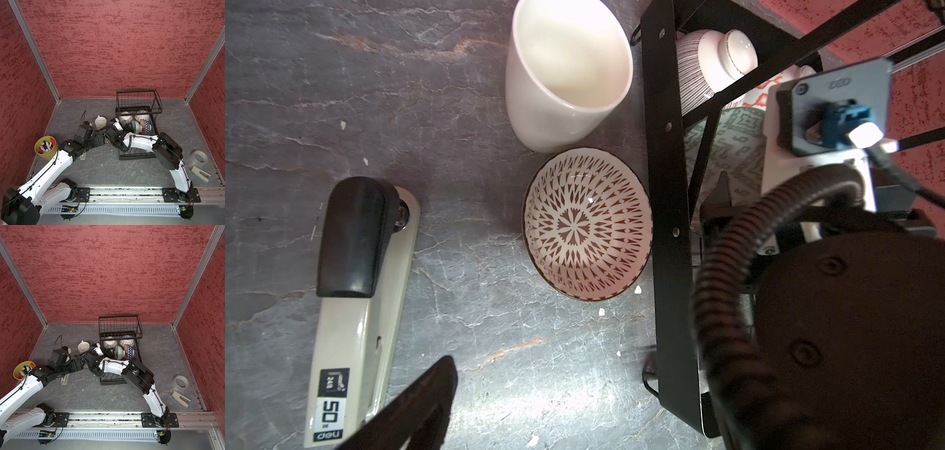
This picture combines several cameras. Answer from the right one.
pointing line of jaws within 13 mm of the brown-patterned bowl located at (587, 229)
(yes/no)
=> No.
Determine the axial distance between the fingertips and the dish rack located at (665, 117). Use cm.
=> 20.2
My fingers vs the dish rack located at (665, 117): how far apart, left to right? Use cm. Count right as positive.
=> +8.4
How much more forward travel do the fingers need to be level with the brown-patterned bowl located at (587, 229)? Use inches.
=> 6.1
